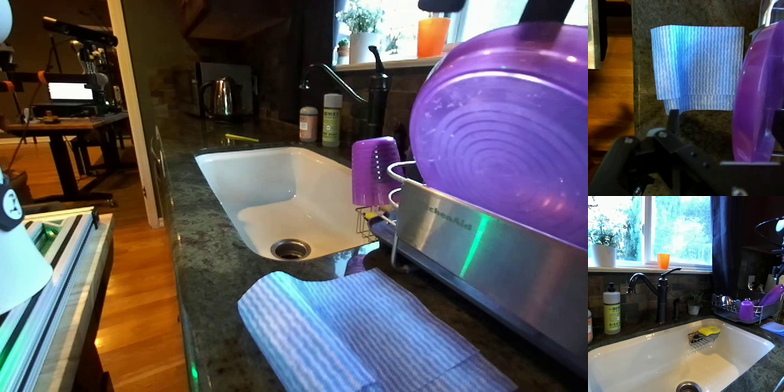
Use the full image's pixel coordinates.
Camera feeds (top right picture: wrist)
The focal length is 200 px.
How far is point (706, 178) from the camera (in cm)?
7.6
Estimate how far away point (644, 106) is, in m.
0.420
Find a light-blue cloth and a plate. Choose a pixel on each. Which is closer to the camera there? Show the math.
Light-blue cloth: at (703, 65), depth ≈ 38.5 cm
Plate: at (754, 95), depth ≈ 16.6 cm
Depths: 16.6 < 38.5
Answer: plate
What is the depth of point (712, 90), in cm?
39.4
